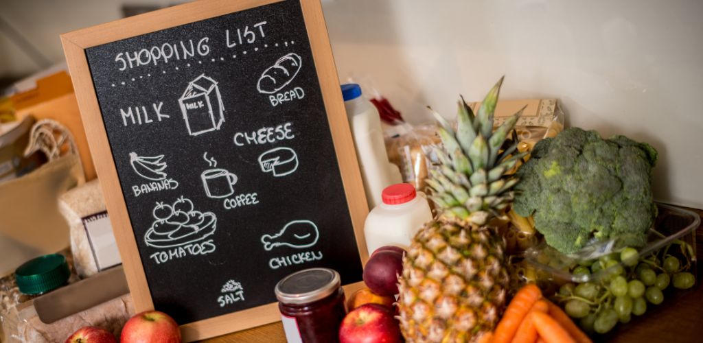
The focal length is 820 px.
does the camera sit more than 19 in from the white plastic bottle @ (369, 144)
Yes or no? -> Yes.
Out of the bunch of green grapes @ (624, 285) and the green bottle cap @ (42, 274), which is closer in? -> bunch of green grapes
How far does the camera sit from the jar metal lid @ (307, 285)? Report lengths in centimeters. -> 94.0
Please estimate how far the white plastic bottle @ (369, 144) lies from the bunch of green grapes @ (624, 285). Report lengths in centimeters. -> 35.2
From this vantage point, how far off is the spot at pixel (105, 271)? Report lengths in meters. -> 1.078
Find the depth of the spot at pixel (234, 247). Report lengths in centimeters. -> 102.8
